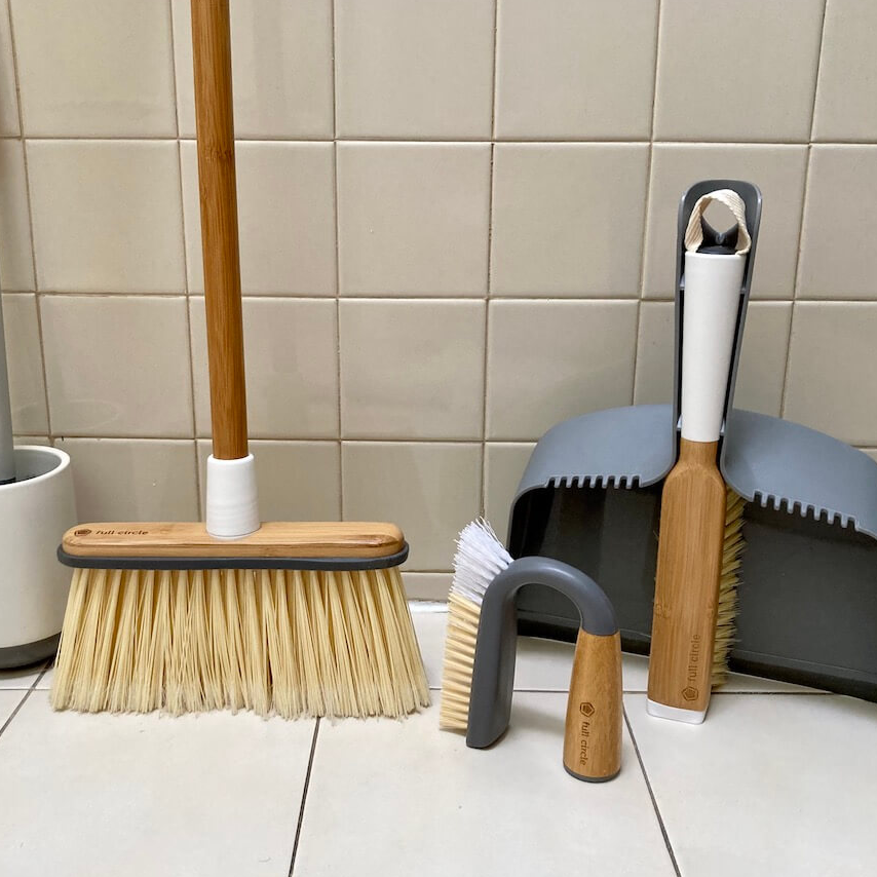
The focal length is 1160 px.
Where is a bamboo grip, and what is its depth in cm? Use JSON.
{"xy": [688, 579], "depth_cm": 71.0}
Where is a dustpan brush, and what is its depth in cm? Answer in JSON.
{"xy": [698, 489], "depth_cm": 69.7}
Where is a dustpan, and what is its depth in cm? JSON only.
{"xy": [785, 524], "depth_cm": 75.0}
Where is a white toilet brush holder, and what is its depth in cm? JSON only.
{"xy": [0, 554], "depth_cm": 74.9}
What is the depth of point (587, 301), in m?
0.805
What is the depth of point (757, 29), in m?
0.760
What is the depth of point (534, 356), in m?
0.817
